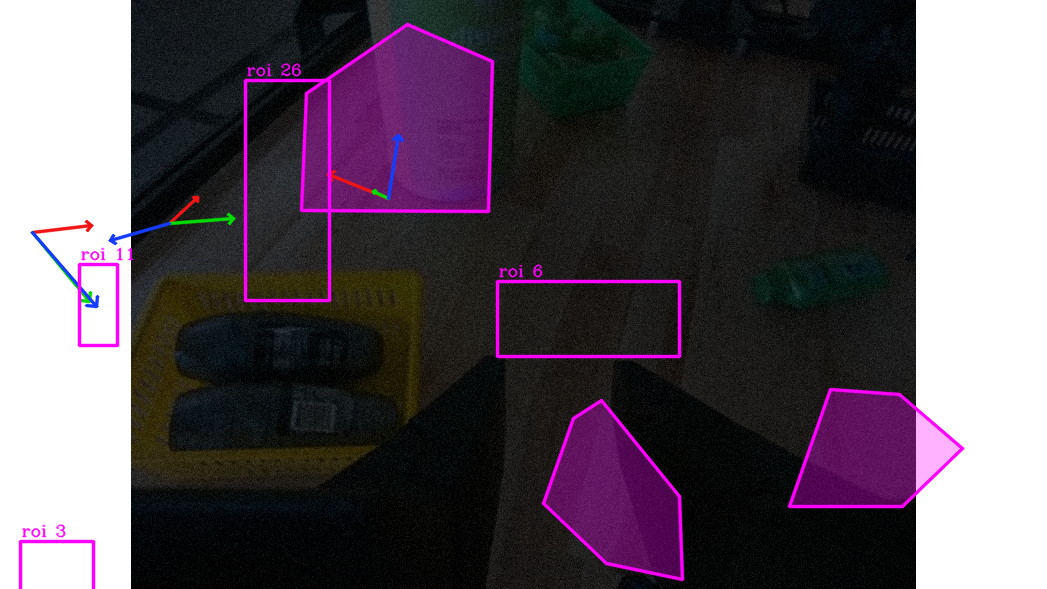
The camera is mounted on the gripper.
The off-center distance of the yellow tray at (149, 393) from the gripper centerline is 20.3 centimetres left.
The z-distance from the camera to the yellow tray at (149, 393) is 27.9 centimetres.
